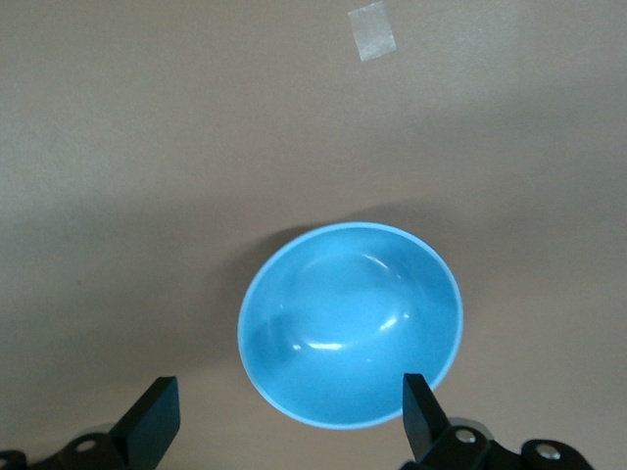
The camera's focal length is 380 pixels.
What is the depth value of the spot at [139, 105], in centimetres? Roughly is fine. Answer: 23
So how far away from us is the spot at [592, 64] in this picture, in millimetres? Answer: 254
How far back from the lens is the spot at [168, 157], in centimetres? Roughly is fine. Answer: 24
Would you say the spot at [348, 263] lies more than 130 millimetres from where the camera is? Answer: Yep
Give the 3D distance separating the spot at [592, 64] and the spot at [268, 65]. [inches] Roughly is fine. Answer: 9
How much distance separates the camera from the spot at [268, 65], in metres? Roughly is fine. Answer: 0.23
